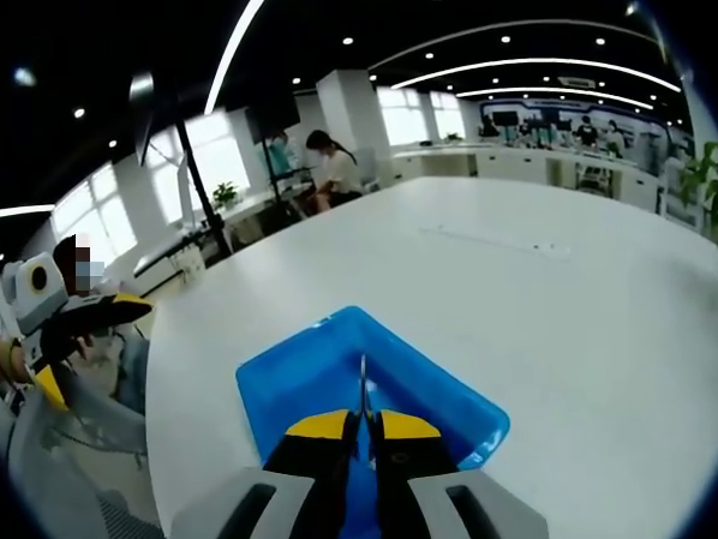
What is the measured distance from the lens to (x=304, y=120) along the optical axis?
3.887 m

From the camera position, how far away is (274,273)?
0.484 meters

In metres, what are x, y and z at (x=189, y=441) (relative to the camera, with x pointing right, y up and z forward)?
(-0.172, -0.167, 0.167)

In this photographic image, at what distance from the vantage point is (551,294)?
24.2cm

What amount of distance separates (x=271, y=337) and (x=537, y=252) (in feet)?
1.339

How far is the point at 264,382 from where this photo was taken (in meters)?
0.190

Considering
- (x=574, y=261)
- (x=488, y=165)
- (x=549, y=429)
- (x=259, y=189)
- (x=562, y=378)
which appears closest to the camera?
(x=549, y=429)

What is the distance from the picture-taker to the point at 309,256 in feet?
1.689

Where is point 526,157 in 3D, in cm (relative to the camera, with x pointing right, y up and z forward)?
(152.9, 106.6, 180.8)

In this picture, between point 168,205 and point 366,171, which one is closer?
point 366,171

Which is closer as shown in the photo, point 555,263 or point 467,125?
point 555,263

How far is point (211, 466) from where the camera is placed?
143 millimetres

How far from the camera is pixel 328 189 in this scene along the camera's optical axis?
2071mm

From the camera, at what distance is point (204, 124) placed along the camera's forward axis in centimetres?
302.7

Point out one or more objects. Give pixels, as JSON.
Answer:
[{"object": "tweezers", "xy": [363, 384]}]

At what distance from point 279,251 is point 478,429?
0.563 meters

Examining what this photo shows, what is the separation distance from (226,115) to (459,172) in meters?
3.732

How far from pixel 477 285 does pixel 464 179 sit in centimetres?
79.6
